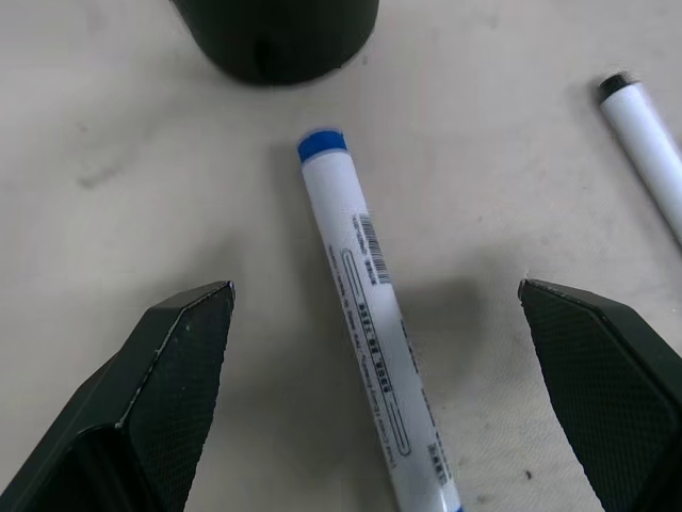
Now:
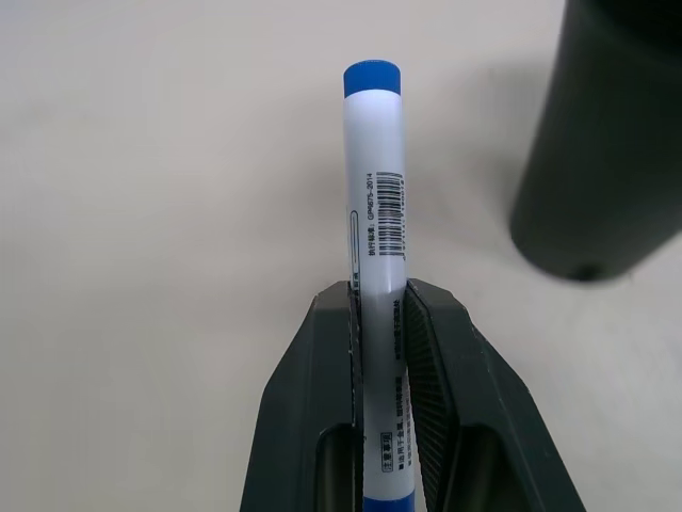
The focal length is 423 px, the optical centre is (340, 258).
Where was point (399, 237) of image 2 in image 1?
moved
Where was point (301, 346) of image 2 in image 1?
on the gripper
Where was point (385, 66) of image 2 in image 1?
moved
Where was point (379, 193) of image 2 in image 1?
moved
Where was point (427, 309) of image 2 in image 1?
on the gripper
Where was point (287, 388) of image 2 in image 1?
on the gripper
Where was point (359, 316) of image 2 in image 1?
on the gripper
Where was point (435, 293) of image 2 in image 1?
on the gripper
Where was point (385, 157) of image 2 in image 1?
moved
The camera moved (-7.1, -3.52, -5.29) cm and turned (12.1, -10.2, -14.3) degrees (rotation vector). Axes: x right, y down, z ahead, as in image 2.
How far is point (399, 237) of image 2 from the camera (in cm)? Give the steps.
Match in image 1: it moved, so can't triangulate
Depth by eye ≈ 9.3 cm
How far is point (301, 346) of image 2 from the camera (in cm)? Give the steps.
Match in image 1: it moves with the camera, so can't triangulate
Depth by eye ≈ 7.2 cm
